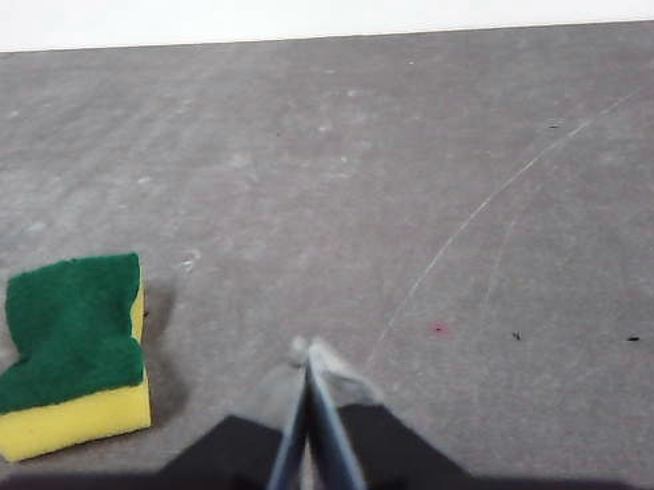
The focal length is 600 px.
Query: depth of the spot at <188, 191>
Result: The camera is 0.451 metres from the spot at <188, 191>.
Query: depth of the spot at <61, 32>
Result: The camera is 0.799 metres from the spot at <61, 32>.
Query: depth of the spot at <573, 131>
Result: The camera is 0.480 metres from the spot at <573, 131>.
